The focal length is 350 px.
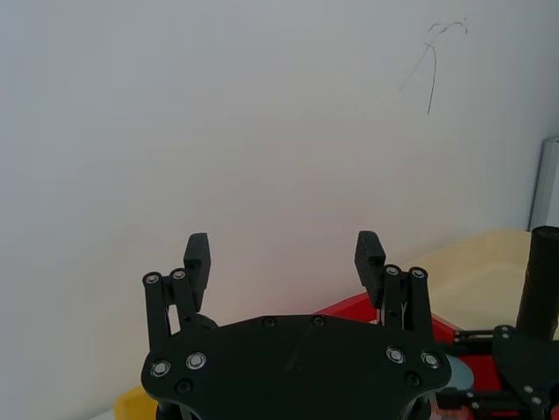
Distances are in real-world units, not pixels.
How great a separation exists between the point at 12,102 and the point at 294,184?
30.3cm

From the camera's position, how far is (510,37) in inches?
23.75

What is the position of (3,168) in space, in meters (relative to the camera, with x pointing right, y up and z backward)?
(-0.241, 0.037, -0.301)

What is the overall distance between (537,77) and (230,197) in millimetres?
678

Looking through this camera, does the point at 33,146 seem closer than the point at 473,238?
Yes

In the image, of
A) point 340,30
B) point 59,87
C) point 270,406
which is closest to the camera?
point 270,406

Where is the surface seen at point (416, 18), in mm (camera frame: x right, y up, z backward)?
(197, 275, -489)

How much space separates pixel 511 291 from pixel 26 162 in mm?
759

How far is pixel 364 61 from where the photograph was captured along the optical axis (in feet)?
1.529

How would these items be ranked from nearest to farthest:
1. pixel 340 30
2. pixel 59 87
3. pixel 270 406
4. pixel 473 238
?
1. pixel 270 406
2. pixel 59 87
3. pixel 340 30
4. pixel 473 238

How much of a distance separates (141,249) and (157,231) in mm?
25

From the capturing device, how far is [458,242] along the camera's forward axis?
66.3 centimetres

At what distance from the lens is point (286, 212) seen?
1.518 feet

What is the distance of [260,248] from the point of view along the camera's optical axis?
0.453 m

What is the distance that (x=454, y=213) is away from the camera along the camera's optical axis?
0.669 meters

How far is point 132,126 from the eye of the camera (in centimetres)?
34.5

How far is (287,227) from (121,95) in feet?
0.825

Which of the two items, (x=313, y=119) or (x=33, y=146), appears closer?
(x=33, y=146)

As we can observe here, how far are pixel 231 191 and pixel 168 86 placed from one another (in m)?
0.133

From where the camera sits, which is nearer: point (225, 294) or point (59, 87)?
point (59, 87)

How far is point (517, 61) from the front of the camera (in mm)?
632

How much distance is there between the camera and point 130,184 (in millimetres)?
354

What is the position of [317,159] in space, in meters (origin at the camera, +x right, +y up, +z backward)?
(0.052, 0.069, -0.471)
